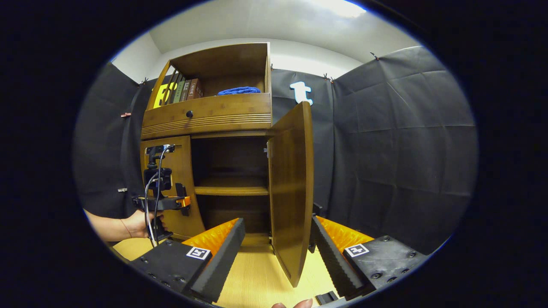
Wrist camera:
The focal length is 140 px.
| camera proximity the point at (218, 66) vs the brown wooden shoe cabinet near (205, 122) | The brown wooden shoe cabinet near (205, 122). |
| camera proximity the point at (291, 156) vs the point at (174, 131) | The point at (291, 156). |
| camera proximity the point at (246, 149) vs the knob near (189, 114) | The knob near (189, 114). |
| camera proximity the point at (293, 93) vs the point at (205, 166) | The point at (205, 166). |
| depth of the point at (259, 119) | 0.423 m. |
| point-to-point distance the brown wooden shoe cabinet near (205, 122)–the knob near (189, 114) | 0.066 m. |
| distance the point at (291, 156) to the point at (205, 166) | 0.654 m. |
